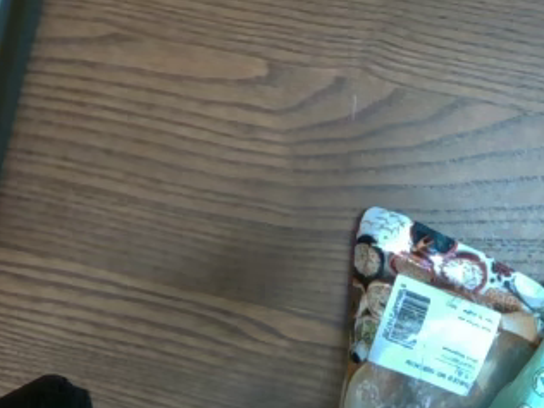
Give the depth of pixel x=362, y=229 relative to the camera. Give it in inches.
10 inches
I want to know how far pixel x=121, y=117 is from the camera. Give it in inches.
12 inches
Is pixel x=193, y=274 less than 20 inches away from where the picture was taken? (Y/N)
Y
